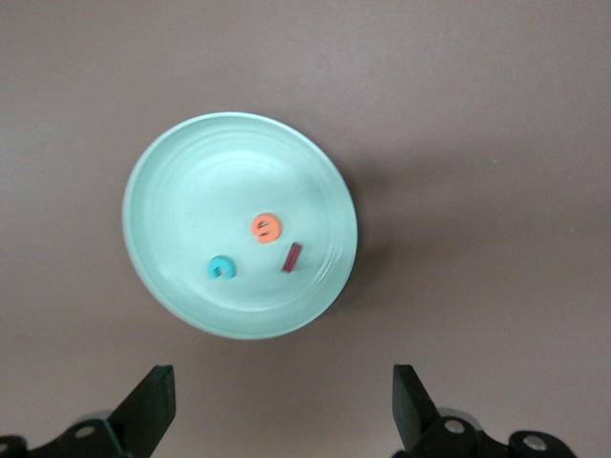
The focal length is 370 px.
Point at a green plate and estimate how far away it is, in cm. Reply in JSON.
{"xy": [221, 169], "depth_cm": 31.3}
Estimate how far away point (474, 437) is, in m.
0.100
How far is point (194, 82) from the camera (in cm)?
30.0
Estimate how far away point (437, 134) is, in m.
0.297
